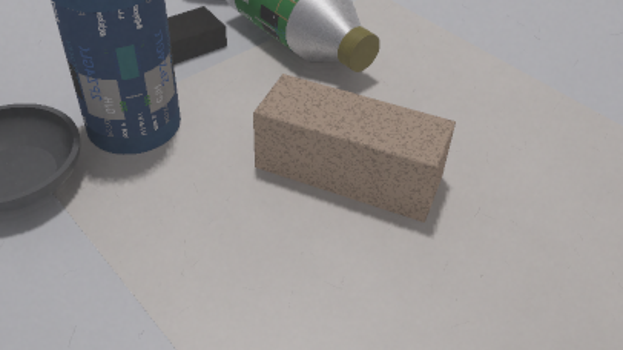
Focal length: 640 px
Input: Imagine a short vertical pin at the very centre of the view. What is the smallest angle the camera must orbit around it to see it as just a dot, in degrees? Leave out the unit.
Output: 45
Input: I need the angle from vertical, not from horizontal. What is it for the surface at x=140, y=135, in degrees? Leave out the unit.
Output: 1
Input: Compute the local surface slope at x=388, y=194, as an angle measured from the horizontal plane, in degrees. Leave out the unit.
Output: 90
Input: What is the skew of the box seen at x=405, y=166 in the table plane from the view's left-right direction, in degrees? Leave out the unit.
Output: 23
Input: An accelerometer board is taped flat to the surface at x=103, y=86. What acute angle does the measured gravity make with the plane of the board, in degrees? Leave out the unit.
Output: 0
